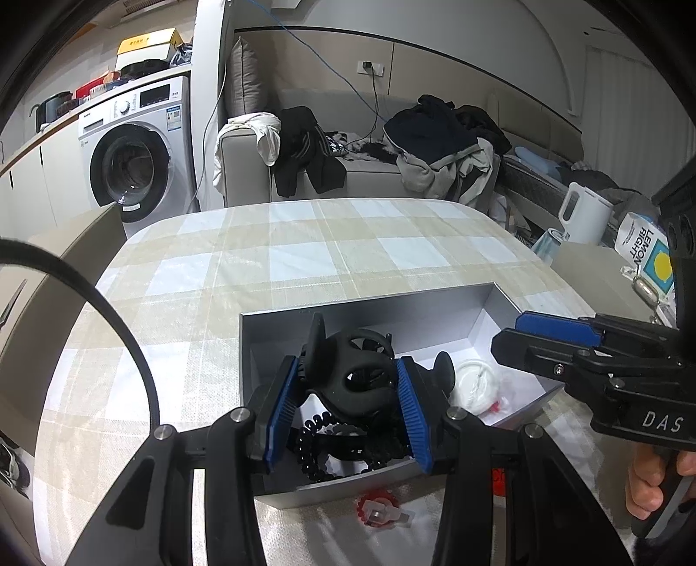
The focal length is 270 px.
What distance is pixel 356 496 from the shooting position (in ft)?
0.400

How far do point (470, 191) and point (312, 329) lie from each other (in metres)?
1.342

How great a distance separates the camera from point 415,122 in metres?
1.058

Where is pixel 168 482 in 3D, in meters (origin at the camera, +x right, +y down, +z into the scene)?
(-0.046, 0.048, 0.045)

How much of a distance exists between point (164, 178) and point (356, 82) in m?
1.272

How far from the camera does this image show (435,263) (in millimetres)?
318

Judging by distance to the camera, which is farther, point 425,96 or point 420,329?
point 425,96

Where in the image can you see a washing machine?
(134,147)

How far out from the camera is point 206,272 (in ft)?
0.889

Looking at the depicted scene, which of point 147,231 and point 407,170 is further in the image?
point 407,170

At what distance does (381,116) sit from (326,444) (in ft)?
5.165

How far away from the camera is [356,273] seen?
0.289 meters

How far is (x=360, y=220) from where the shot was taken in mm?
397

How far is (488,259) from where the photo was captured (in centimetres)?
34.2

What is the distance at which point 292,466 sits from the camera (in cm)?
13.0

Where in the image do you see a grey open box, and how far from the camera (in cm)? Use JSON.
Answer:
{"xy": [278, 335], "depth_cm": 15.5}

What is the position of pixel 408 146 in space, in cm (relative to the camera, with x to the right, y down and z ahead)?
(27.3, -68.6, 106.2)

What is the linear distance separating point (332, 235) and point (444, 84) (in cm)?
191.5

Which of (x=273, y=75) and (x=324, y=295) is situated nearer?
(x=324, y=295)

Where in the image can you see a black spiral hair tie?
[313,440]

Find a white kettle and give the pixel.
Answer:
(584, 213)

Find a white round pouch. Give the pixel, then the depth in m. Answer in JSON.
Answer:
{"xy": [473, 383], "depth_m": 0.167}

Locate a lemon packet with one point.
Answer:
(648,252)
